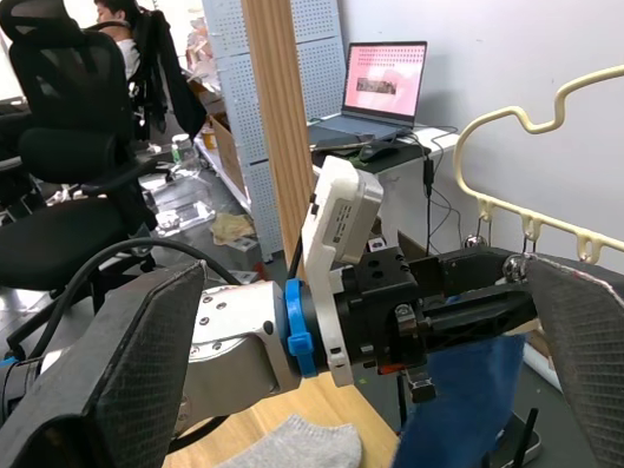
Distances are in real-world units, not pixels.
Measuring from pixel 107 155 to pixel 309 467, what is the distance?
1317 millimetres

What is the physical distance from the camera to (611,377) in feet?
0.243

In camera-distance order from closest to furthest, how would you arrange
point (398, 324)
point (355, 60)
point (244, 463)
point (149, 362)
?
point (149, 362) < point (398, 324) < point (244, 463) < point (355, 60)

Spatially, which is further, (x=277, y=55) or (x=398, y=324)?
(x=277, y=55)

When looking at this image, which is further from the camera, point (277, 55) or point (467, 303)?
point (277, 55)

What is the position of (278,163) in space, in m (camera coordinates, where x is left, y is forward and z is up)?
(0.037, 0.513, 0.079)

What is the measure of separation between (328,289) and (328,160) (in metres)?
0.066

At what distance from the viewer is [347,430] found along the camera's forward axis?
424 millimetres

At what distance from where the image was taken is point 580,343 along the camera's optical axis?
0.083 metres

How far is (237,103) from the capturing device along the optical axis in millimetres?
1744

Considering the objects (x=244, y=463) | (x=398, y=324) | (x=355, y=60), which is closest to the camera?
(x=398, y=324)

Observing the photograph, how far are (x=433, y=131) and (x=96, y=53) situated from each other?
1108 mm

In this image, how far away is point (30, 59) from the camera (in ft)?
4.944

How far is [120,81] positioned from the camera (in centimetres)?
149.9

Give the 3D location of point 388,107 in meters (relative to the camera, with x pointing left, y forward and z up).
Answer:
(-0.241, 1.424, 0.396)

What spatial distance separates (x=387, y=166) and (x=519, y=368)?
0.869 metres

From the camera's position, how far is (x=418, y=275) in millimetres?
267

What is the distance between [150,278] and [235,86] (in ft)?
5.711

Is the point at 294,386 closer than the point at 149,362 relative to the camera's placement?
No

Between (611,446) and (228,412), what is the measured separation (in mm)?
200

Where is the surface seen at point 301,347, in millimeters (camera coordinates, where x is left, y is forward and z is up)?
(5, 233, -57)

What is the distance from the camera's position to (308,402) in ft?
1.558

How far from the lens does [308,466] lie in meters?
0.395
